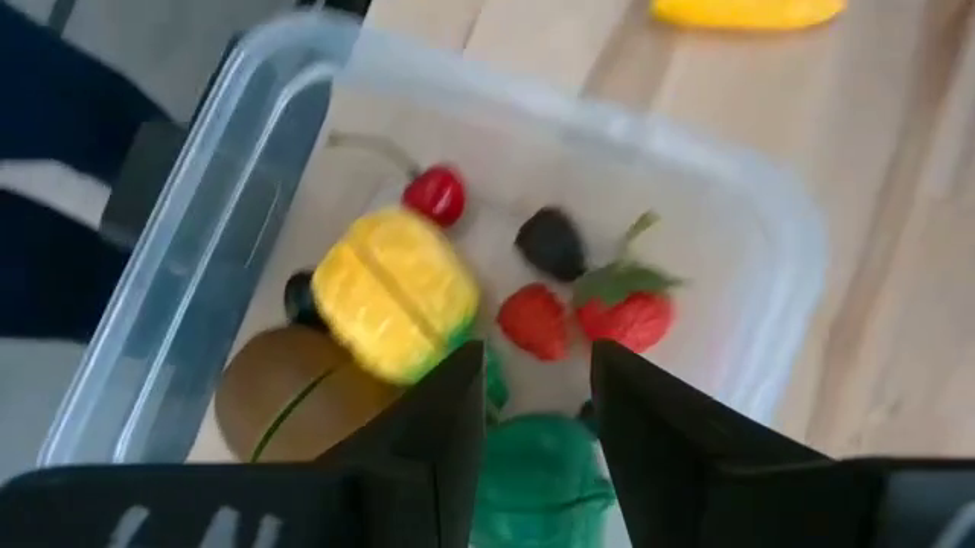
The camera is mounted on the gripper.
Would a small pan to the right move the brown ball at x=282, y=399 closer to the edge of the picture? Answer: yes
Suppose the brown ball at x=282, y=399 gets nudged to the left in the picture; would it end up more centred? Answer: no
